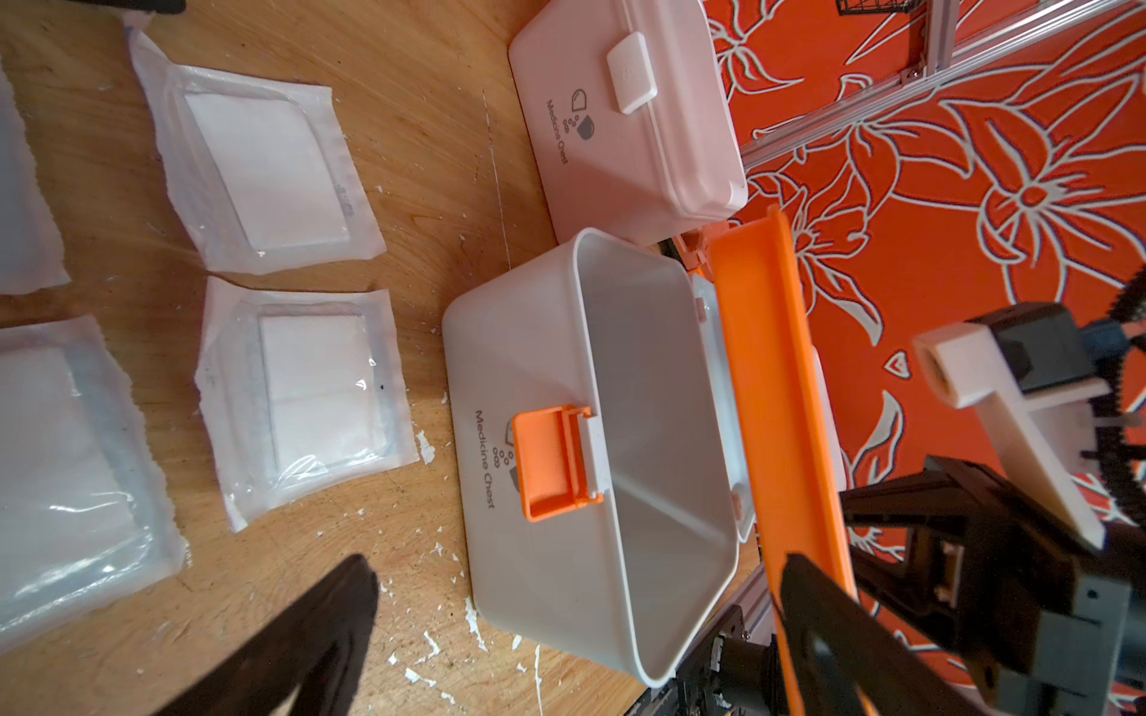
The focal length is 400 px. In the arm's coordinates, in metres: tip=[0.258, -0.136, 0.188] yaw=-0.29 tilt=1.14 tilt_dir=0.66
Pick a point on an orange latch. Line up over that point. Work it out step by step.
Orange latch: at (547, 431)
Going straight down, the gripper lands at: (302, 541)
Offset right in the picture ≈ 0.055 m
Offset up in the picture ≈ 0.046 m
Picture right, in the arm's axes = (cos(yaw), sin(yaw)) = (cos(-0.29), sin(-0.29)) = (0.958, -0.286)
Picture up, in the arm's axes = (-sin(yaw), cos(yaw)) = (0.286, 0.958)
Move = offset right × picture right + offset up × picture up = 0.055 × (0.958, -0.286) + 0.046 × (0.286, 0.958) = (0.066, 0.028) m
Target = tip + move = (0.258, -0.136) + (0.066, 0.028) = (0.324, -0.108) m
Distance to move = √(0.066² + 0.028²) = 0.072 m
Lined up already (within 0.02 m)? 0.072 ≥ 0.02, so no
